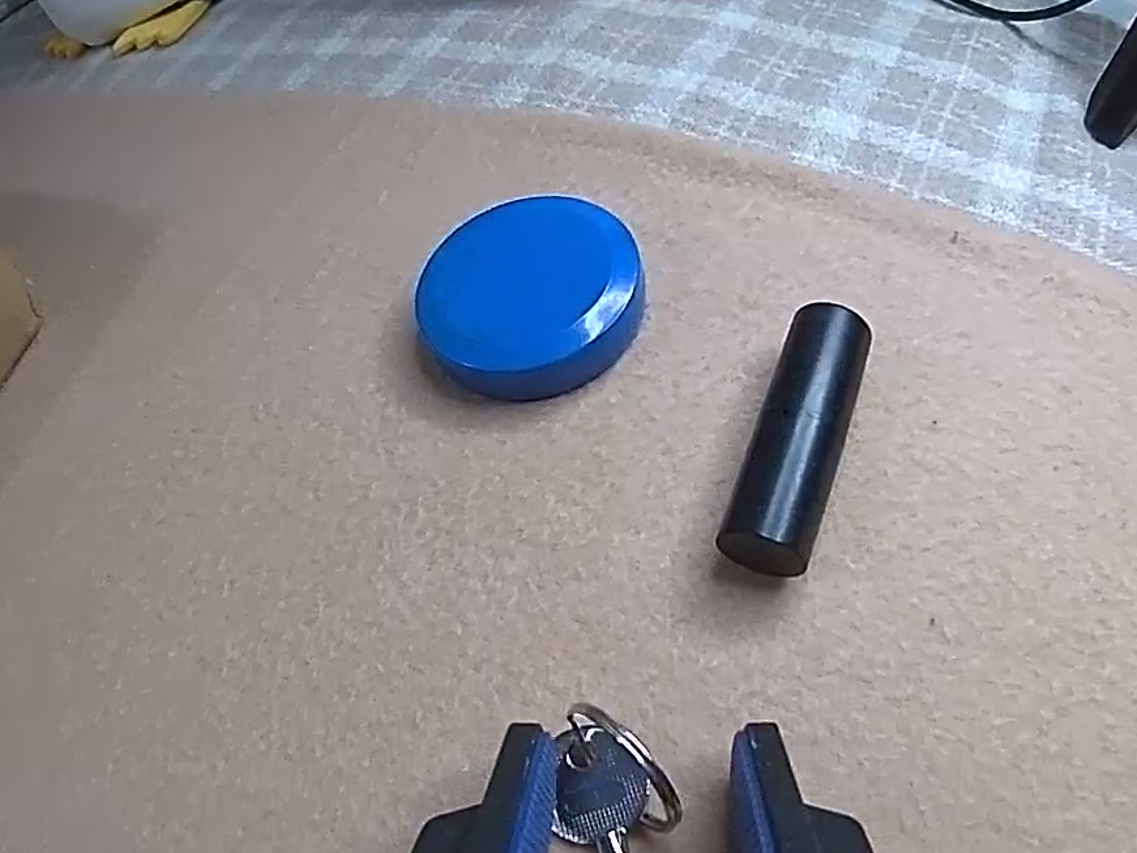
**Question:** If the frame were rotated by two half-turns, where would the round lid sit relative to the cylinder at pixel <796, 438>, left or right?
A) right
B) left
**Answer:** B

**Question:** Sweeping your eyes right to left across the picture, which one do you see second, the round lid or the cylinder at pixel <796, 438>?
A) the cylinder
B) the round lid
**Answer:** B

